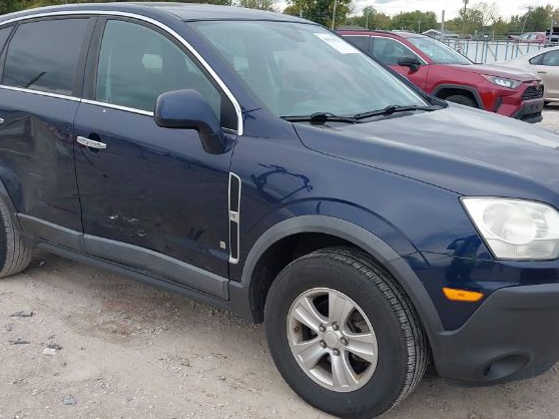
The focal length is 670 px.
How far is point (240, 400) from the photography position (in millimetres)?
3254

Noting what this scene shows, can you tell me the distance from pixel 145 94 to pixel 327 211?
133 cm

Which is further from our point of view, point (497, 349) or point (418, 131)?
point (418, 131)

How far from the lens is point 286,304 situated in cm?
306

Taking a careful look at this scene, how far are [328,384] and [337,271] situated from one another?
0.58 m

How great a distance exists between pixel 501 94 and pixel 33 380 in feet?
27.5

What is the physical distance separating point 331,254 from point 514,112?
310 inches

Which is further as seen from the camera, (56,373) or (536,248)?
(56,373)

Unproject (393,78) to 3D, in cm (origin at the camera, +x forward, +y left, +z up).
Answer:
(422, -71, 82)

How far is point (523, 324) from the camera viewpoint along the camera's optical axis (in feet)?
8.47

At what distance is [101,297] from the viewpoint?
452 cm

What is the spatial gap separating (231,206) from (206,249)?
0.30 meters

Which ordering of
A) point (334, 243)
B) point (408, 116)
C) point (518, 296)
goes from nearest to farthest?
point (518, 296), point (334, 243), point (408, 116)

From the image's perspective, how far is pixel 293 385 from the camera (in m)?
3.17

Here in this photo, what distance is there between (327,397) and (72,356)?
1511 mm

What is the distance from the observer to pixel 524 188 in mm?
2646

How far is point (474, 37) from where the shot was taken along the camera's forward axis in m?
42.7

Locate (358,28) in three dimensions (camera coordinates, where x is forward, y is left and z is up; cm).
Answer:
(1287, -150, 345)

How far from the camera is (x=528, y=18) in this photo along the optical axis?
78.6 metres

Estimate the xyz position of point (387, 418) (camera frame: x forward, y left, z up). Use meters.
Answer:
(3.11, -0.51, -0.98)

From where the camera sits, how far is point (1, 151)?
4317 millimetres

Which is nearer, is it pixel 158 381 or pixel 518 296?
pixel 518 296

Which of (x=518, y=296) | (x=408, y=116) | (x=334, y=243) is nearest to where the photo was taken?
(x=518, y=296)
